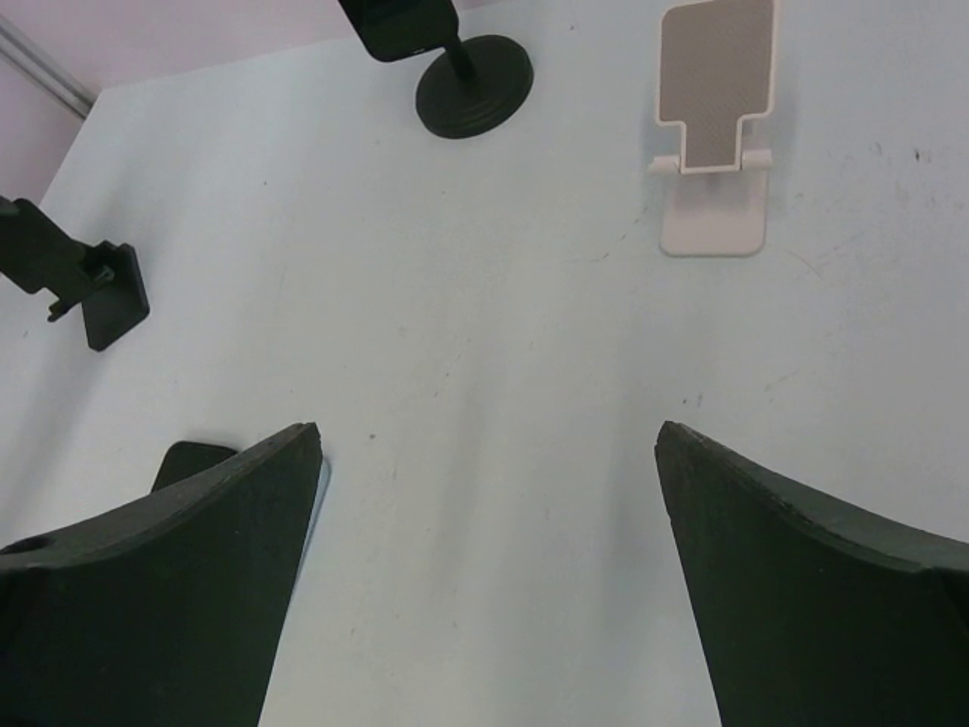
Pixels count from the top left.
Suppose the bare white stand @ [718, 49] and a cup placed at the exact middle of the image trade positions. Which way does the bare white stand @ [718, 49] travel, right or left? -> left
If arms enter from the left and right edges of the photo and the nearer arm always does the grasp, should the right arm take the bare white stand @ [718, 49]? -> yes
